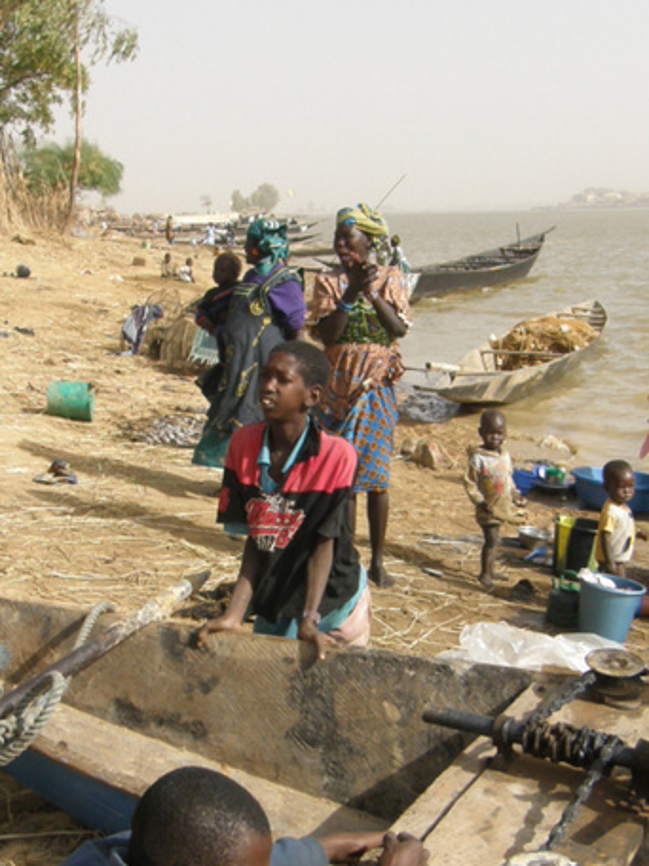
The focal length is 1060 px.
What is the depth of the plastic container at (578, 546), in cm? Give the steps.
Edge pixels: (574, 513), (574, 574)
True size ≈ 36.3 cm
Apparent size = 574 − 513 = 61 px
Distance = focal length × true size ÷ apparent size = 1060 × 36.3 ÷ 61 = 630.8 cm
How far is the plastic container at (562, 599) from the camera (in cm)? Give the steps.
Edge pixels: (566, 575), (561, 630)
True size ≈ 30.5 cm
Apparent size = √((566 − 561)² + (630 − 575)²) = 55 px
Distance = focal length × true size ÷ apparent size = 1060 × 30.5 ÷ 55 = 587.8 cm
